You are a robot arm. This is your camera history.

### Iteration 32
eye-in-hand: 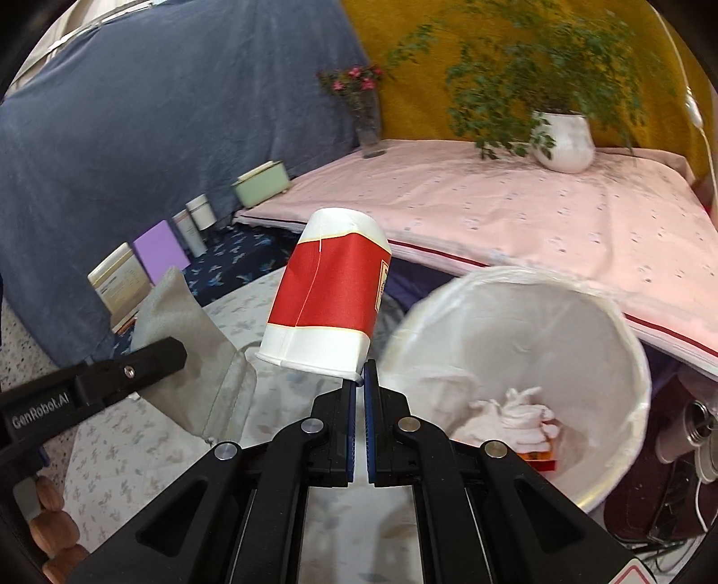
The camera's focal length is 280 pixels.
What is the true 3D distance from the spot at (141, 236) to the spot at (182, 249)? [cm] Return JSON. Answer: {"answer_cm": 18.5}
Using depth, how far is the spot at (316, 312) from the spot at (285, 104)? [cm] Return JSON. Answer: {"answer_cm": 113.0}
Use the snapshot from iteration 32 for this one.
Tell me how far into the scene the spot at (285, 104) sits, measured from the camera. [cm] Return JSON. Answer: {"answer_cm": 87.4}
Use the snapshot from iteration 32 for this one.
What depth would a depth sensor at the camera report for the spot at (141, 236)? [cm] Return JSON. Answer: {"answer_cm": 78.3}

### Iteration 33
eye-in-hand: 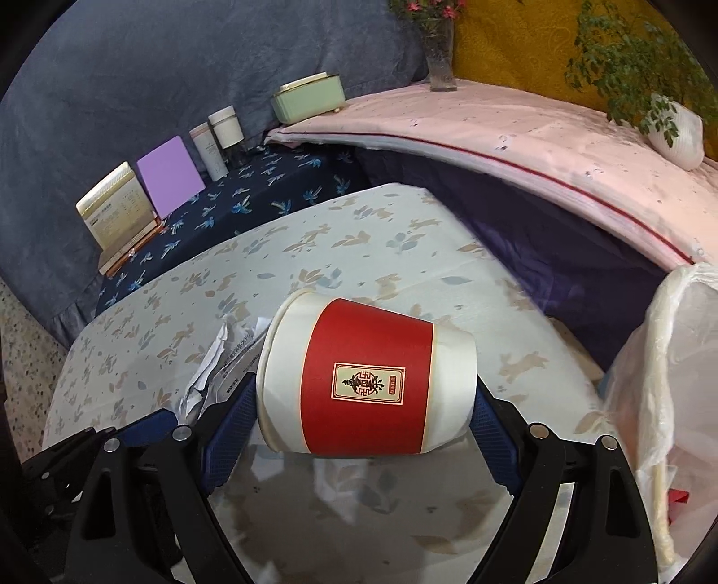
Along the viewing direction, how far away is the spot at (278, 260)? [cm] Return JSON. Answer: {"answer_cm": 25.2}
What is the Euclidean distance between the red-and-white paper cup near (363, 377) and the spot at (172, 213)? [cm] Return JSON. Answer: {"answer_cm": 78.0}

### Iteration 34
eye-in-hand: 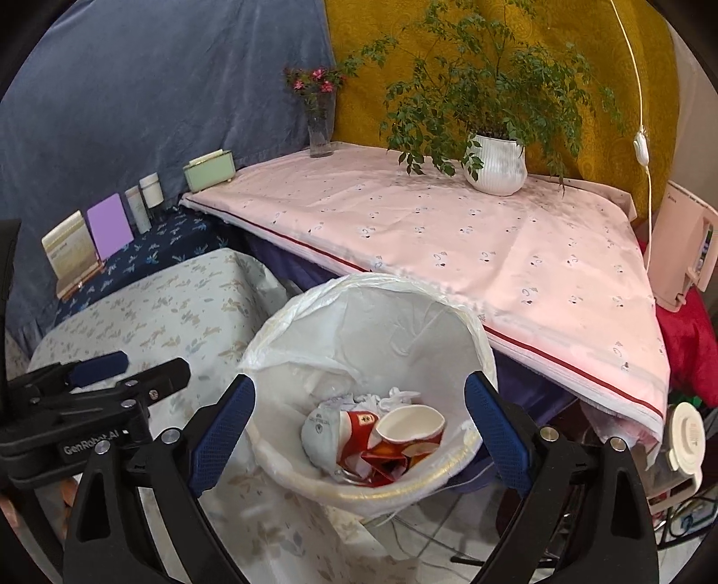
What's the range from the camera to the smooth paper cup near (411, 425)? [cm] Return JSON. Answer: {"answer_cm": 32.1}
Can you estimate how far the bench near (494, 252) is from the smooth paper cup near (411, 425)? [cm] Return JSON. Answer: {"answer_cm": 26.1}
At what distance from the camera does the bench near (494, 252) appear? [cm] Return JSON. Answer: {"answer_cm": 36.1}
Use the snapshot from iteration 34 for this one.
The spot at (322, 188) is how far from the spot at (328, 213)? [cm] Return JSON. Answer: {"answer_cm": 19.8}
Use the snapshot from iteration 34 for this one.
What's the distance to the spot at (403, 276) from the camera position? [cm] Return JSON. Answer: {"answer_cm": 33.2}
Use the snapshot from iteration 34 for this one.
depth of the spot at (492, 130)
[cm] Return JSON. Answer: {"answer_cm": 51.9}
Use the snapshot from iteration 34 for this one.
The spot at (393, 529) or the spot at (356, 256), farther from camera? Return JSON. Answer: {"answer": "spot at (393, 529)"}
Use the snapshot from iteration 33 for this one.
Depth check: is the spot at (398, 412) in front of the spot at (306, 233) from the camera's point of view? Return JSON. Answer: {"answer": true}
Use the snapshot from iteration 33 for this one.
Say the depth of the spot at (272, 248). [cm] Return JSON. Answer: {"answer_cm": 27.0}
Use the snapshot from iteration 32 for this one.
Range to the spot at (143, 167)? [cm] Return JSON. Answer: {"answer_cm": 67.9}
